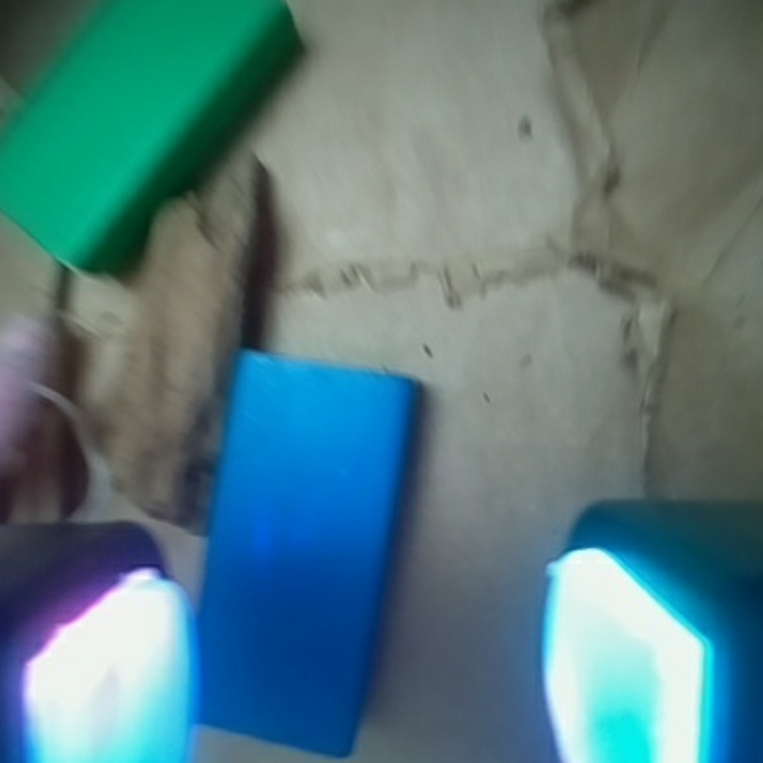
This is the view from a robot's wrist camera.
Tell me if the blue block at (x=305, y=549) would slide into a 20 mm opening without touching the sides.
no
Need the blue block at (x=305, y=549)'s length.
61 mm
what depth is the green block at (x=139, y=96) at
113 mm
